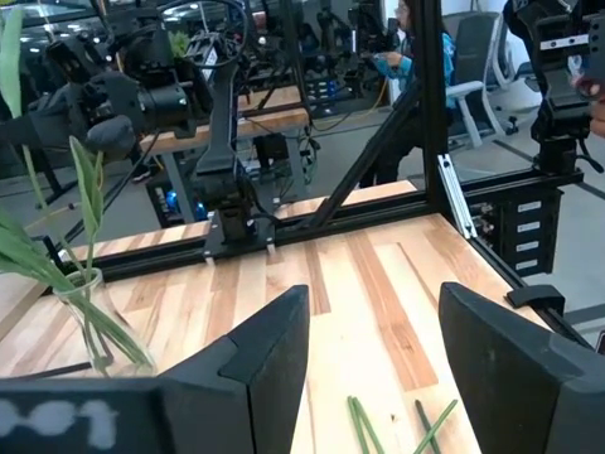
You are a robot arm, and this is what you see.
the point at column 407, row 424 to the point at column 63, row 67 straight line (millimetres) = 493
the point at column 479, row 348 z-depth (millimetres) = 79
distance camera to the point at column 598, row 230 (millimetres) = 2128
the point at column 407, row 424 z-depth (millimetres) = 363
d(the point at column 598, row 230, the point at column 17, row 334) (millimetres) = 2559
